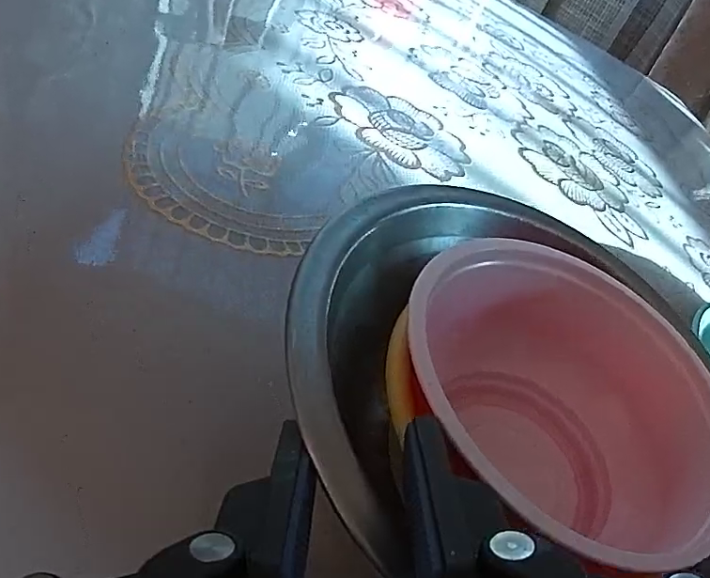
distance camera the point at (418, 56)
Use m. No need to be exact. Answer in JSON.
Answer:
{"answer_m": 0.45}
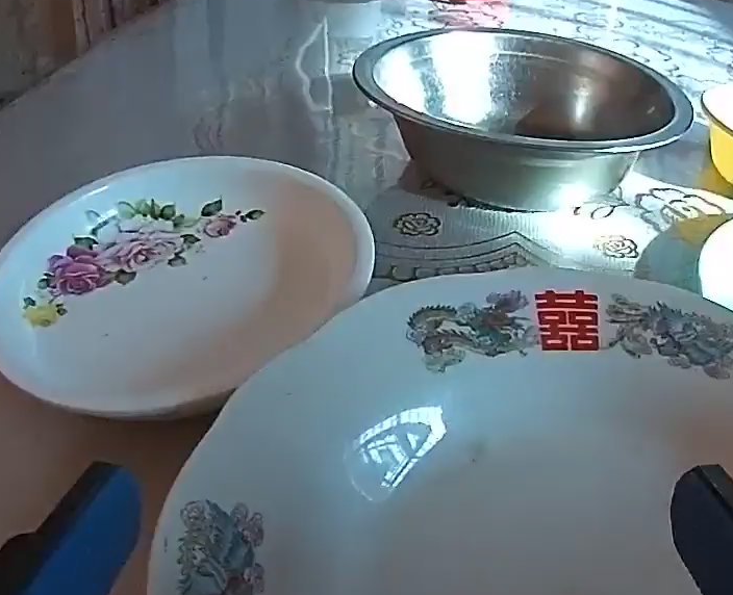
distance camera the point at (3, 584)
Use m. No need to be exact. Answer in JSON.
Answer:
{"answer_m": 0.07}
